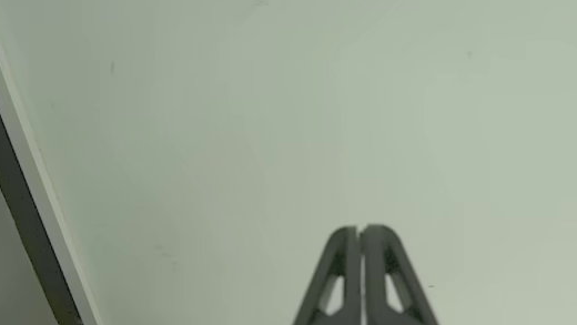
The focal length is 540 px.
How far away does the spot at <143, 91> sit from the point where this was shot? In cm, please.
68.5 cm
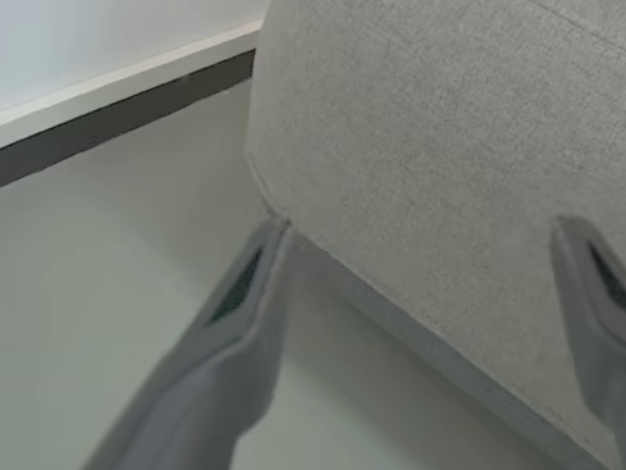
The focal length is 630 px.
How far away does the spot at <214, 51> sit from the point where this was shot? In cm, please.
68.2 cm
